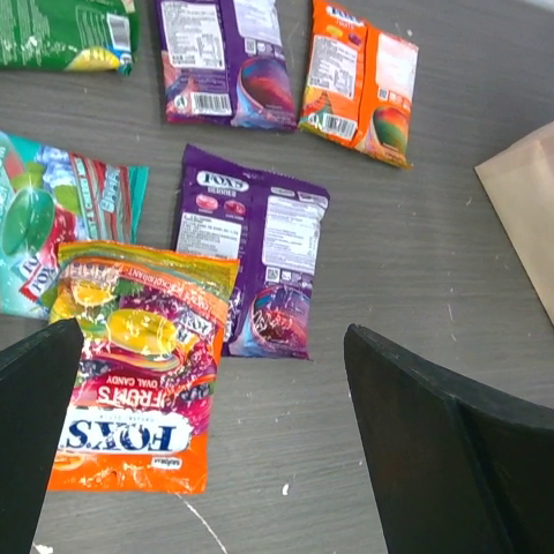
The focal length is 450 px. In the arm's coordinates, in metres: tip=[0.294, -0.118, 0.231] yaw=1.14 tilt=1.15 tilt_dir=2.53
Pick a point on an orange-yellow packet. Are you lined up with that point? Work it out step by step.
Orange-yellow packet: at (359, 91)
Where the gripper would land if it went straight down: (112, 359)
Offset right in the image ≈ 0.228 m
Offset up in the image ≈ 0.272 m
Image right, in the arm's axes = (cos(yaw), sin(yaw)) = (cos(1.14), sin(1.14)) = (0.418, 0.909)
Image up, in the arm's axes = (-sin(yaw), cos(yaw)) = (-0.909, 0.418)
Move = offset right * image right + offset up * image up = 0.228 * (0.418, 0.909) + 0.272 * (-0.909, 0.418) = (-0.152, 0.321) m
New position = tip + move = (0.294, -0.118) + (-0.152, 0.321) = (0.142, 0.203) m
Distance to move = sqrt((-0.152)^2 + 0.321^2) = 0.355 m
Lined up (within 0.02 m)? 0.355 >= 0.02, so no
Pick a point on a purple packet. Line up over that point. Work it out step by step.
Purple packet: at (259, 218)
Where the gripper would land if it went straight down: (112, 359)
Offset right in the image ≈ 0.114 m
Offset up in the image ≈ 0.120 m
Image right, in the arm's axes = (cos(yaw), sin(yaw)) = (cos(1.14), sin(1.14)) = (0.418, 0.909)
Image up, in the arm's axes = (-sin(yaw), cos(yaw)) = (-0.909, 0.418)
Move = offset right * image right + offset up * image up = 0.114 * (0.418, 0.909) + 0.120 * (-0.909, 0.418) = (-0.061, 0.154) m
New position = tip + move = (0.294, -0.118) + (-0.061, 0.154) = (0.233, 0.036) m
Distance to move = sqrt((-0.061)^2 + 0.154^2) = 0.166 m
Lined up already (within 0.02 m)? 0.166 >= 0.02, so no
